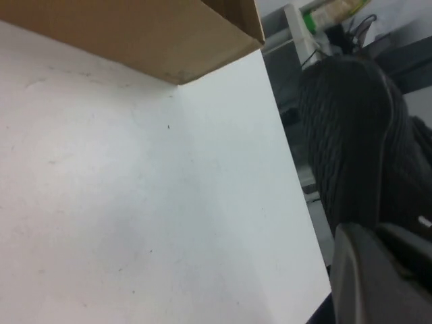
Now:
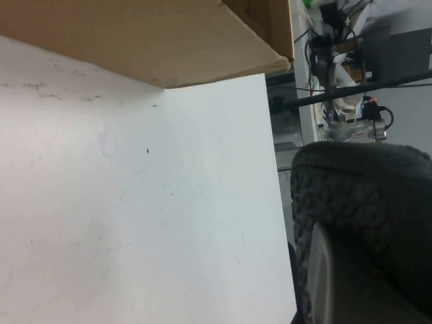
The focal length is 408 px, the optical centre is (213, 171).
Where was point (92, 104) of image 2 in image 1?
[124, 90]
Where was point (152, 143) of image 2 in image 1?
[172, 123]
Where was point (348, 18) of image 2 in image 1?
[356, 37]
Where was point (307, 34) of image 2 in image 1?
[315, 55]
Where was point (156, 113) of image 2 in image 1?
[173, 102]
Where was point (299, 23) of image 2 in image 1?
[305, 47]
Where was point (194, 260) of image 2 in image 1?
[217, 214]
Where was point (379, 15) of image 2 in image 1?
[387, 31]
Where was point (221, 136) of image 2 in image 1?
[232, 126]
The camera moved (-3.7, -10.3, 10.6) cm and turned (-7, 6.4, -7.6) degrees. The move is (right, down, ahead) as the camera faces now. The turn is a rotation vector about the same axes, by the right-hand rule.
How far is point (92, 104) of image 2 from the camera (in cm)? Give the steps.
Match in image 1: (124, 90)
Lens distortion: small
Without the rotation = (124, 90) rotated by (7, -6.4, 7.6) degrees = (87, 18)
Disparity in y = 18 - 104 = -86 px
Pixels from centre = 18 - 171 = -153 px
Depth = (focal length * move down - pixels from centre * move ahead) / disparity = (408 * (-10.3) - (-153) * 10.6) / (-86) = (-4202.4 - (-1621.8)) / (-86) = -2580.6 / (-86) = 30.0 cm
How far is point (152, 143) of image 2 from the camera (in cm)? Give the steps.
Match in image 1: (172, 123)
Lens distortion: small
Without the rotation = (172, 123) rotated by (7, -6.4, 7.6) degrees = (134, 62)
Disparity in y = 62 - 143 = -81 px
Pixels from centre = 62 - 171 = -109 px
Depth = (focal length * move down - pixels from centre * move ahead) / disparity = (408 * (-10.3) - (-109) * 10.6) / (-81) = (-4202.4 - (-1155.4)) / (-81) = -3047 / (-81) = 37.6 cm
